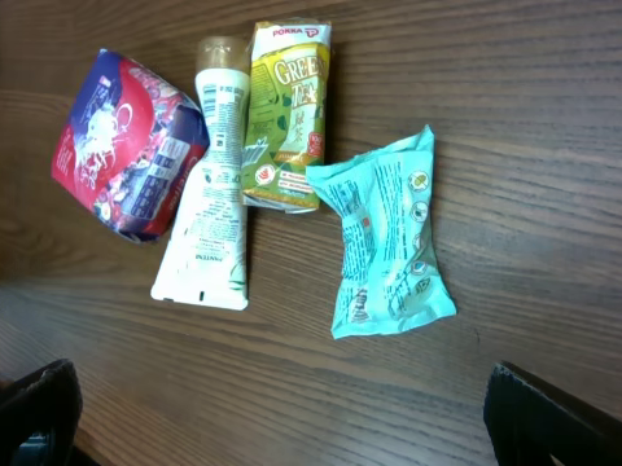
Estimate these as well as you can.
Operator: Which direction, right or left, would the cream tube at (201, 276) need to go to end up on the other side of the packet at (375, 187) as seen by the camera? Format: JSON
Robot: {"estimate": "right"}
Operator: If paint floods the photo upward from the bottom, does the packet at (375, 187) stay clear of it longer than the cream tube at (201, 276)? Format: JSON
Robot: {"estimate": "yes"}
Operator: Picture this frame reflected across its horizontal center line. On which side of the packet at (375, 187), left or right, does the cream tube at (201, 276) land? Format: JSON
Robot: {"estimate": "left"}
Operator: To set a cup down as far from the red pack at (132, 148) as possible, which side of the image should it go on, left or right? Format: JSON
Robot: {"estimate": "right"}
